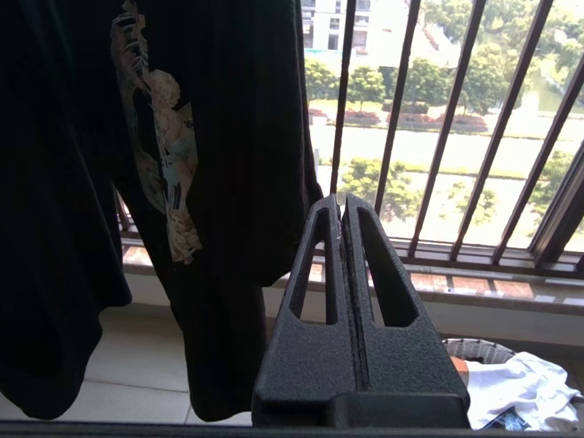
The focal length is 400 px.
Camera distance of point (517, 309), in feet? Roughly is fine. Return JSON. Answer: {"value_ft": 4}
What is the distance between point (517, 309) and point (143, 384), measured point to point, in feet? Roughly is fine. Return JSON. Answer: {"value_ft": 4}
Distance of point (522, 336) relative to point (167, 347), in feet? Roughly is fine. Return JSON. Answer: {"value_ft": 4}
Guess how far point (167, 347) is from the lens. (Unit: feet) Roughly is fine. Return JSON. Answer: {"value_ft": 5}
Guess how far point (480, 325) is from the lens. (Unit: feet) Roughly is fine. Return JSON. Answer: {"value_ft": 4}
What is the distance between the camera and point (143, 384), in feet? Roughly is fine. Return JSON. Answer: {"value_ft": 4}
